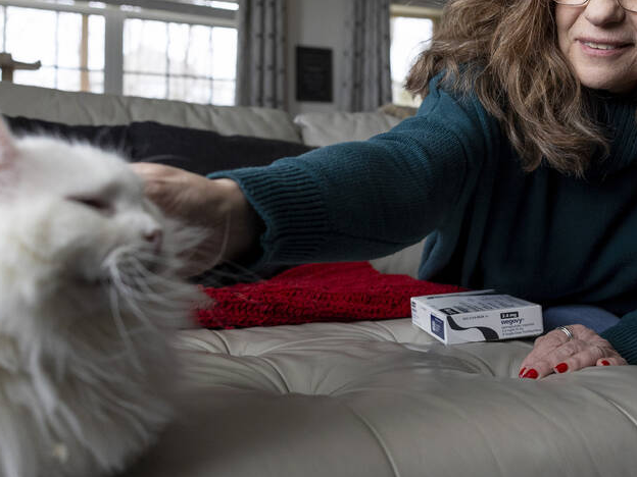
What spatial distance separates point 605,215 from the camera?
121cm

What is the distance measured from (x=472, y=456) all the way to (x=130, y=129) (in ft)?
4.60

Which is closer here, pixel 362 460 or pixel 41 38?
pixel 362 460

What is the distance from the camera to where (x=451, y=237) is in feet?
4.11

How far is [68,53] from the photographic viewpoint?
4.93 metres

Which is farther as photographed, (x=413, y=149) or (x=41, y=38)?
(x=41, y=38)

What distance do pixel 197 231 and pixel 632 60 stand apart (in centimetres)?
79

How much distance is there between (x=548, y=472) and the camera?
758mm

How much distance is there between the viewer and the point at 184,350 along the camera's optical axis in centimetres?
67

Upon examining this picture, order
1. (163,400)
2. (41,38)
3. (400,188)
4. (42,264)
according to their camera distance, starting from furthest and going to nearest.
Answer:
(41,38) > (400,188) > (163,400) > (42,264)

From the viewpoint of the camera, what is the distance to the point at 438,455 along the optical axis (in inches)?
29.1

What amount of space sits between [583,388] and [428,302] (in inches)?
17.7

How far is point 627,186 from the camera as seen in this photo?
1218 mm

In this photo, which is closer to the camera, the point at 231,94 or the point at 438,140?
the point at 438,140

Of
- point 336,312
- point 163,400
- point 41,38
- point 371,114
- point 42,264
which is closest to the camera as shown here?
point 42,264

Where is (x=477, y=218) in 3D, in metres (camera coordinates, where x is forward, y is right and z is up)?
(1.22, 0.26, 0.03)

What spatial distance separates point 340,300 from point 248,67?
3.79 meters

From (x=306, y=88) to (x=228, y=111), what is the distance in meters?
2.92

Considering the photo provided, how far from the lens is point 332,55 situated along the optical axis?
5.27m

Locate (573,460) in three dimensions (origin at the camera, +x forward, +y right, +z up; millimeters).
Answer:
(771, 257, -223)

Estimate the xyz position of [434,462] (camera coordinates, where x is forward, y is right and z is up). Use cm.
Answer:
(73, 11, -21)

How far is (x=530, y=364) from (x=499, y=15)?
551mm

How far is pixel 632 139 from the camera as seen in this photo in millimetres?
1169
